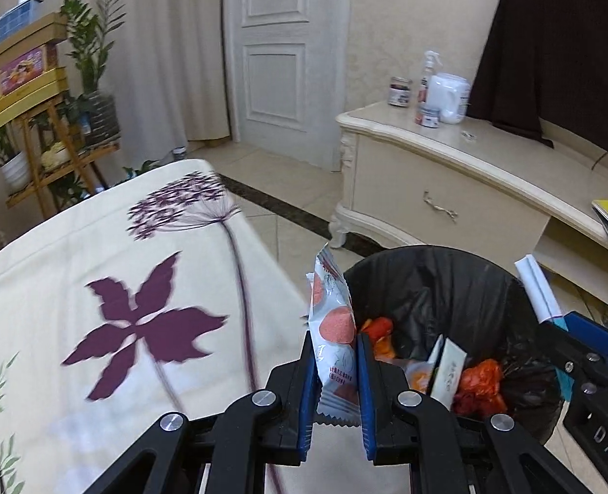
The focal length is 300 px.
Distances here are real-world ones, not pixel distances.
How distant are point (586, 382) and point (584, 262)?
87.8 cm

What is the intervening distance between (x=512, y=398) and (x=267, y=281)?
291 millimetres

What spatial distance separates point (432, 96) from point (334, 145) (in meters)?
0.814

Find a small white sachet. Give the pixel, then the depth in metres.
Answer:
(450,372), 0.281 metres

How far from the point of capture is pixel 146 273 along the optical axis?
0.723ft

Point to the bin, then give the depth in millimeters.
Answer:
(435, 265), 335 millimeters

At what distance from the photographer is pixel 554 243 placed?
0.648m

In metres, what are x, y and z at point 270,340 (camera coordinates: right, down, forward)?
(-0.021, 0.055, 0.172)

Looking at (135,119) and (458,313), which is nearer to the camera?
(458,313)

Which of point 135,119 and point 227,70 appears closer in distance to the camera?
point 135,119

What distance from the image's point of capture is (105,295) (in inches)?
8.14

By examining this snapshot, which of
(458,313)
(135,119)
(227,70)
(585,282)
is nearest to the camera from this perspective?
(458,313)

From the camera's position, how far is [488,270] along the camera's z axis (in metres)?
0.313

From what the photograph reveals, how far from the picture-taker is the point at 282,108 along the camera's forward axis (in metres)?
1.663

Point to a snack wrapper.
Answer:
(333, 323)

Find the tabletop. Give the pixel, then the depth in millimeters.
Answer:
(93, 255), 244 millimeters

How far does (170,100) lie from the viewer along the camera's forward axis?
164.2cm

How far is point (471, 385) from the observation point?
26.5 cm

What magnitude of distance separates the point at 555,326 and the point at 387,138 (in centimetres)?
75.2

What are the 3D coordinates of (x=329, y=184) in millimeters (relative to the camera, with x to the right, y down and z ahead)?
(131, -331, 1562)

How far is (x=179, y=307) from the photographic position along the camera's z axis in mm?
193
